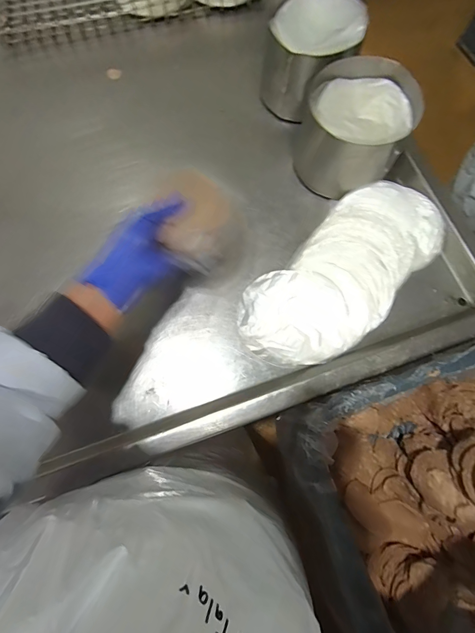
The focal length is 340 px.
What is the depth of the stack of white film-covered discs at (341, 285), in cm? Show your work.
Endpoints: (260, 357), (429, 199)
Real size ≈ 30.8 cm
Size in pixels = √((429 − 260)² + (357 − 199)²) = 231 px
Depth = focal length × real size / size in pixels = 340 × 30.8 / 231 = 45.3 cm
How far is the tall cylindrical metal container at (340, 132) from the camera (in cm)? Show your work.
Endpoints: (341, 59), (340, 197)
Real size ≈ 19.6 cm
Size in pixels = √((341 − 340)² + (197 − 59)²) = 138 px
Depth = focal length × real size / size in pixels = 340 × 19.6 / 138 = 48.3 cm
